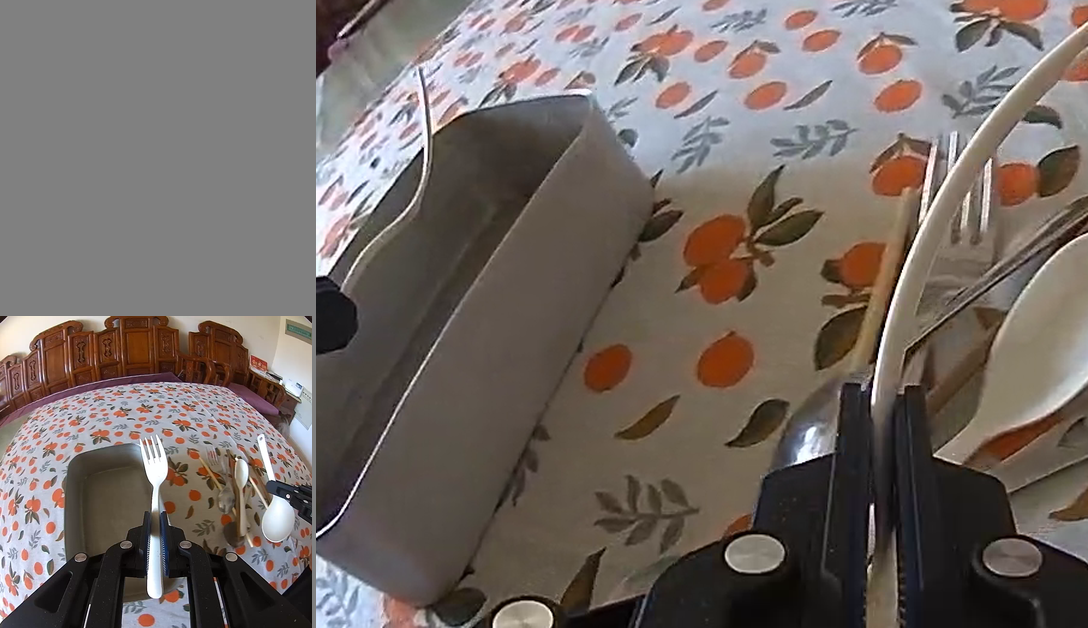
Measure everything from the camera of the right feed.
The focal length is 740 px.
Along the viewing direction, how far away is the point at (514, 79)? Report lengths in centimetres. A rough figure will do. 50 cm
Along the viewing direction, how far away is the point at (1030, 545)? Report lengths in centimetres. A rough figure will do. 8 cm
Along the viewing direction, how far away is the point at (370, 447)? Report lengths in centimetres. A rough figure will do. 31 cm
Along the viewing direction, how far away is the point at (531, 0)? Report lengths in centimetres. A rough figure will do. 63 cm
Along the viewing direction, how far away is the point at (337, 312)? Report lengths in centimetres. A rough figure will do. 21 cm
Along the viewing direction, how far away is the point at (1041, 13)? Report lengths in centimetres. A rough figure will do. 28 cm
